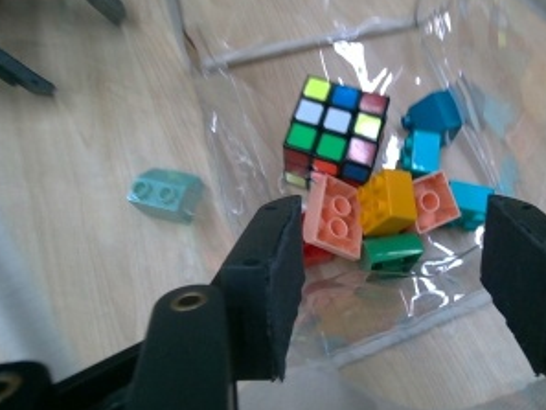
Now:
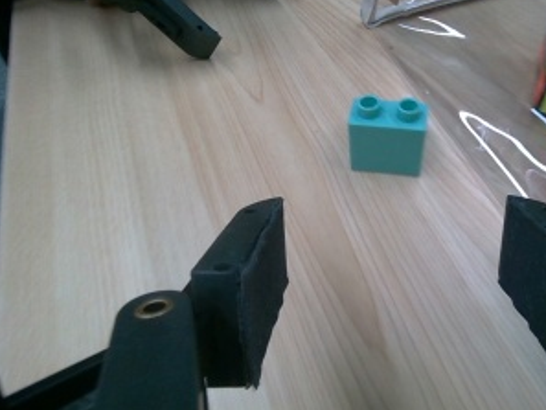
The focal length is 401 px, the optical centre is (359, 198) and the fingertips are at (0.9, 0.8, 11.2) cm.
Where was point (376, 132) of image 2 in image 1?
[146, 205]
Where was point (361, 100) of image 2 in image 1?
[135, 183]
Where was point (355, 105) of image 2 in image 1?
[134, 184]
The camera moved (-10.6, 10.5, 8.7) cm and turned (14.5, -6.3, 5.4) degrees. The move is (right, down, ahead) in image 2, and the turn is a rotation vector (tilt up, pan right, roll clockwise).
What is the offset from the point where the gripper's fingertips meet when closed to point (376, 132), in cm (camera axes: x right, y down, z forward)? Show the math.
In image 1: (146, 205)
Lens distortion: small
Corrected for the turn = (146, 205) rotated by (-14.5, 6.3, -5.4) degrees = (198, 324)
Disparity in y = 324 − 132 = 192 px
Pixels from centre = 324 − 198 = 126 px
Depth = (focal length × move down − pixels from centre × move ahead) ÷ disparity = (401 × 10.5 − 126 × 8.7) ÷ 192 = (4210.5 − 1096.2) ÷ 192 = 3114.3 ÷ 192 = 16.2 cm
Right of the camera = (x − centre x) × depth ÷ focal length = (376 − 359) × 16.2 ÷ 401 = 0.7 cm
Down from the camera = (y − centre y) × depth ÷ focal length = (132 − 198) × 16.2 ÷ 401 = -2.7 cm
From the fingertips = (right, down, depth) − fingertips = (0.7, -2.7, 16.2) − (0.9, 0.8, 11.2) = (-0.2, -3.5, 5.0) cm
Would closing now pinch that exact spot? no
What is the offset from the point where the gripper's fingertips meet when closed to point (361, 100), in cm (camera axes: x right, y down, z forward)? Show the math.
In image 1: (135, 183)
Lens distortion: small
Corrected for the turn = (135, 183) rotated by (-14.5, 6.3, -5.4) degrees = (189, 303)
Disparity in y = 303 − 100 = 203 px
Pixels from centre = 303 − 198 = 105 px
Depth = (focal length × move down − pixels from centre × move ahead) ÷ disparity = (401 × 10.5 − 105 × 8.7) ÷ 203 = (4210.5 − 913.5) ÷ 203 = 3297 ÷ 203 = 16.2 cm
Right of the camera = (x − centre x) × depth ÷ focal length = (361 − 359) × 16.2 ÷ 401 = 0.1 cm
Down from the camera = (y − centre y) × depth ÷ focal length = (100 − 198) × 16.2 ÷ 401 = -4.0 cm
From the fingertips = (right, down, depth) − fingertips = (0.1, -4.0, 16.2) − (0.9, 0.8, 11.2) = (-0.8, -4.8, 5.0) cm
Would closing now pinch that exact spot? no
